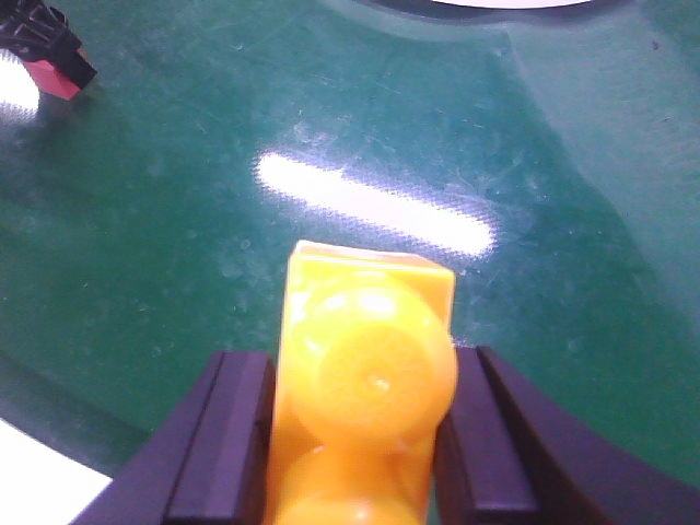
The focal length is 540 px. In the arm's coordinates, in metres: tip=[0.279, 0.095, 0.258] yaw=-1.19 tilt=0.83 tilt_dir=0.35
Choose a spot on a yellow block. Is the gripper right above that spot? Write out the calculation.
Yellow block: at (368, 369)
Spot straight below the gripper: (351, 379)
Error right in the image ≈ 0.001 m
Error up in the image ≈ -0.007 m
Image right, in the arm's axes = (cos(yaw), sin(yaw)) = (cos(-1.19), sin(-1.19)) = (0.372, -0.928)
Image up, in the arm's axes = (-sin(yaw), cos(yaw)) = (0.928, 0.372)
Move = error right · image right + error up · image up = 0.001 · (0.372, -0.928) + (-0.007) · (0.928, 0.372) = (-0.006, -0.004) m
New position = tip + move = (0.279, 0.095) + (-0.006, -0.004) = (0.273, 0.091) m
Distance to move = √((-0.006)² + (-0.004)²) = 0.007 m
Lined up (within 0.02 m)? 0.007 < 0.02, so yes
